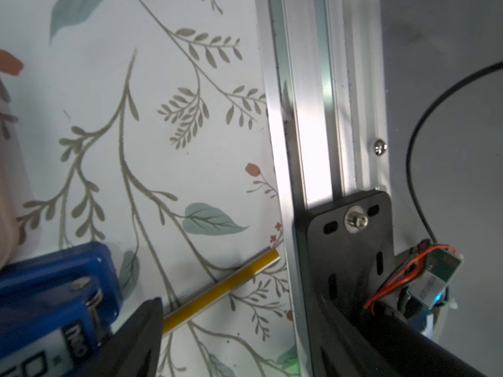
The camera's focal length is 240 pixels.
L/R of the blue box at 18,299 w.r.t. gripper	left
